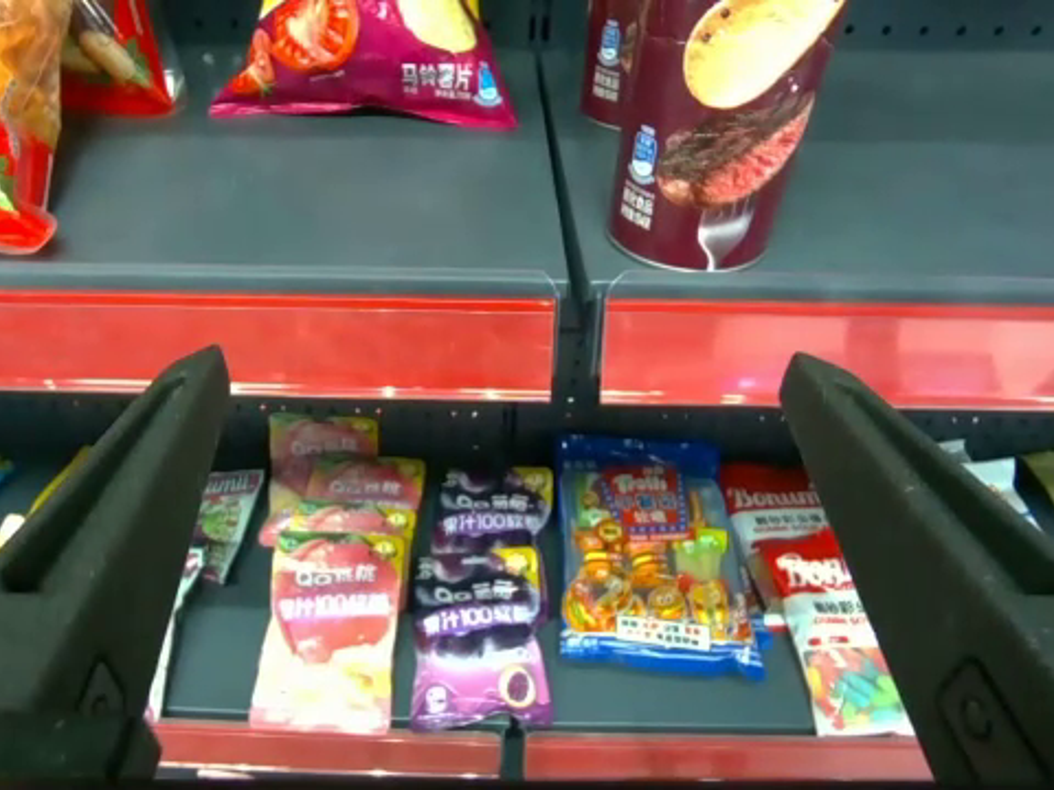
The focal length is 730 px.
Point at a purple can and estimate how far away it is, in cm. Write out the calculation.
Pixel: (721, 132)
Edge pixels: (622, 101), (799, 144)
Span in the image = sqrt((799 - 622)**2 + (144 - 101)**2) = 182 px
Real span ~ 6.5 cm
Depth = focal length * real span / span in the image = 730 * 6.5 / 182 = 26.1 cm
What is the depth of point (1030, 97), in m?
0.44
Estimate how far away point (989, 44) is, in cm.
49.7
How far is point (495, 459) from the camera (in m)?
0.71
